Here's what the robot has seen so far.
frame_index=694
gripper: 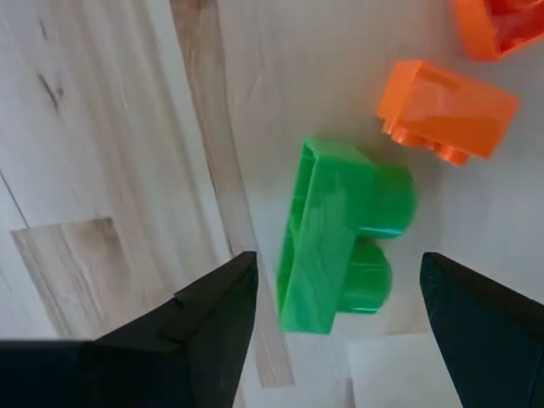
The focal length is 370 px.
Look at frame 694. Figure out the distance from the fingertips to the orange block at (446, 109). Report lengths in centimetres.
5 centimetres
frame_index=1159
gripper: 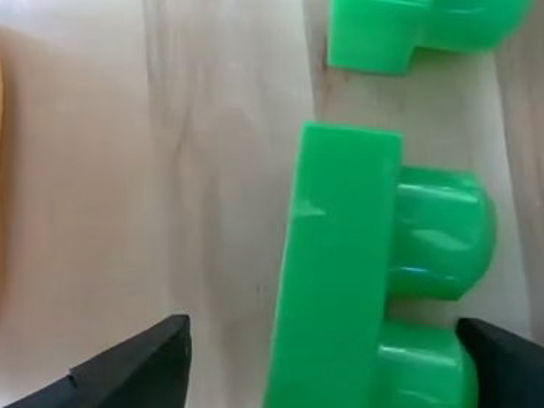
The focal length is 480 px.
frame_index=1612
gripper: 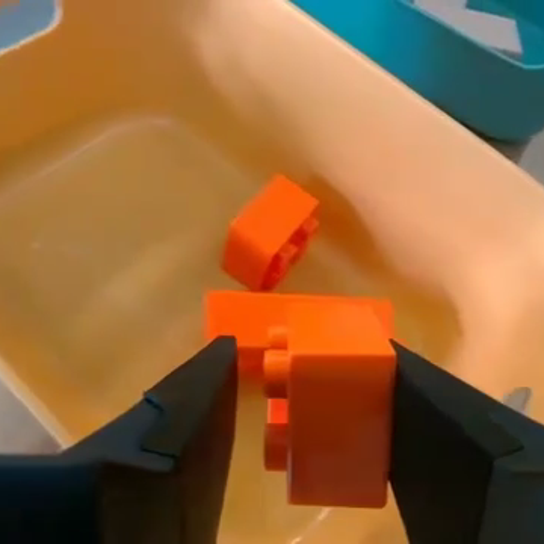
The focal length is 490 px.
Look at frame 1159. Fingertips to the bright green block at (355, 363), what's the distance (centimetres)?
3 centimetres
